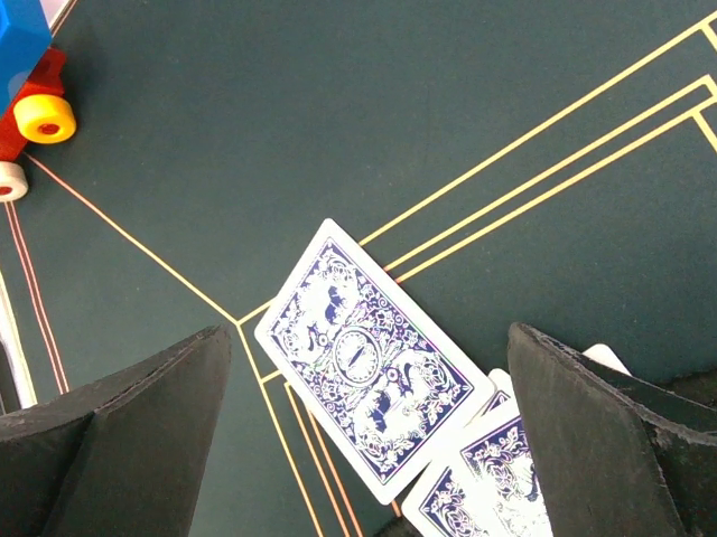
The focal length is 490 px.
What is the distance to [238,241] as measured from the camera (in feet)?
0.70

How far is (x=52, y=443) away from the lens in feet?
0.22

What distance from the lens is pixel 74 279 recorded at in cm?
28.5

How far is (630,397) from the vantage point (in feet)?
0.29

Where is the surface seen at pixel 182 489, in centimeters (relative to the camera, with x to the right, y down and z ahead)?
(-4.0, 5.1, 11.1)

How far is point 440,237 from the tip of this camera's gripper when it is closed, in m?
0.05

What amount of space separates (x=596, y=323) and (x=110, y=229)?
0.24 m

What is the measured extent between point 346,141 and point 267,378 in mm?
103

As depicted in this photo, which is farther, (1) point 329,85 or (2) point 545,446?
(1) point 329,85

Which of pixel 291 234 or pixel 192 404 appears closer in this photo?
pixel 192 404

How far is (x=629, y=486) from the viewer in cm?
7.8

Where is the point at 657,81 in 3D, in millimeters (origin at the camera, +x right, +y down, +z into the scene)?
(80, -51, 129)

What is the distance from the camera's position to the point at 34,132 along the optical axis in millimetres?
267

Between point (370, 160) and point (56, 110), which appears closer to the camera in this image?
point (370, 160)

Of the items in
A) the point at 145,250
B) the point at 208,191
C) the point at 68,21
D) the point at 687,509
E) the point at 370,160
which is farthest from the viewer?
the point at 68,21

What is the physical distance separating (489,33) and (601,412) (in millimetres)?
120

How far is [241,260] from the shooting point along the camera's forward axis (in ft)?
0.70

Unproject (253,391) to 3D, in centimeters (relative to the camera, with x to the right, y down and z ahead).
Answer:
(-4.5, 5.3, 21.0)

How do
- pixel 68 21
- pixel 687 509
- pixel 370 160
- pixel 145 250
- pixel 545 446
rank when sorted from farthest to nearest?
1. pixel 68 21
2. pixel 145 250
3. pixel 370 160
4. pixel 545 446
5. pixel 687 509

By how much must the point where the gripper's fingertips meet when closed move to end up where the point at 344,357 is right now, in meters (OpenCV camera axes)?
(-0.007, 0.005, 0.035)

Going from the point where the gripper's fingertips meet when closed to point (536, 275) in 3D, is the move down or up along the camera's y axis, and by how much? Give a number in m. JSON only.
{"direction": "up", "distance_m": 0.026}

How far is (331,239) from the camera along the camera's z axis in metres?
0.19

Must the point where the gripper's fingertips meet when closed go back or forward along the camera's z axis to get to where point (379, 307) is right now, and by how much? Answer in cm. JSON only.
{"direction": "forward", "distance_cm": 2.7}

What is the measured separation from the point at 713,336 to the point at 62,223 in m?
0.32

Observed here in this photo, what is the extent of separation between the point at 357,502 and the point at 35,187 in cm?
27.4

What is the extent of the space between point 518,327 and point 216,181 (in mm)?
146

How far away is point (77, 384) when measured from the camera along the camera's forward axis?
0.29 m
